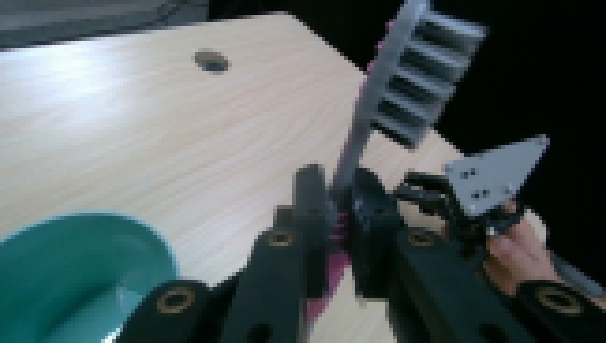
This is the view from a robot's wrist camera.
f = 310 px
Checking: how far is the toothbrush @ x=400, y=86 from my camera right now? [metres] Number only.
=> 0.078
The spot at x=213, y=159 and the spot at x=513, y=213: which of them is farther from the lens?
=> spot at x=213, y=159
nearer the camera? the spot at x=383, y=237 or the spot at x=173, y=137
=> spot at x=383, y=237
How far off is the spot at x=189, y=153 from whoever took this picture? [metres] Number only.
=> 0.330
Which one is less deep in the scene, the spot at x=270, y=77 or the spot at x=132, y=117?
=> spot at x=132, y=117
